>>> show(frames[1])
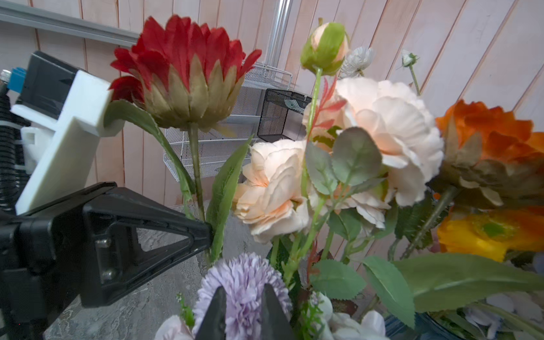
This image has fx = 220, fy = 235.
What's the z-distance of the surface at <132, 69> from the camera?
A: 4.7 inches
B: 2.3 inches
A
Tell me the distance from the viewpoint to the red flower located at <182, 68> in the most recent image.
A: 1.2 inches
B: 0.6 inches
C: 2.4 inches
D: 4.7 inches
D
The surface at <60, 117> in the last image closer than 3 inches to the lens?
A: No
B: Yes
A
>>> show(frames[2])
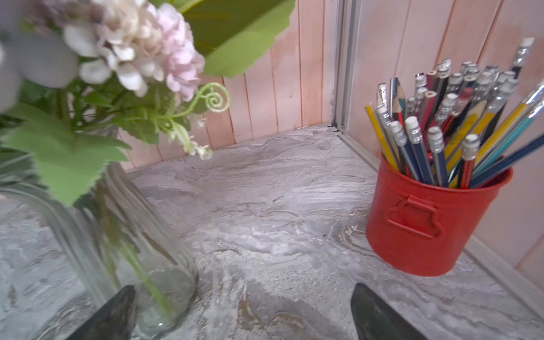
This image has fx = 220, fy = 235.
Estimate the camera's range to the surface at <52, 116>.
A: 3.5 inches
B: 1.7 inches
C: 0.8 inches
A
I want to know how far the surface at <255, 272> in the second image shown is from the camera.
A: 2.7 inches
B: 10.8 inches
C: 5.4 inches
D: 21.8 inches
B
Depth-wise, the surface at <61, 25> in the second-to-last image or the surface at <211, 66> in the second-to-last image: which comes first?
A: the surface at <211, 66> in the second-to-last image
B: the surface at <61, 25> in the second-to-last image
A
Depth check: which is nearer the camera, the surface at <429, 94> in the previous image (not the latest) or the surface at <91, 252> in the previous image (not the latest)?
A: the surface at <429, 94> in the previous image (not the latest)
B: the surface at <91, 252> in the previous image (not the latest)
B
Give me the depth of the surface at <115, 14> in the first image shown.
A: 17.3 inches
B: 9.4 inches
A
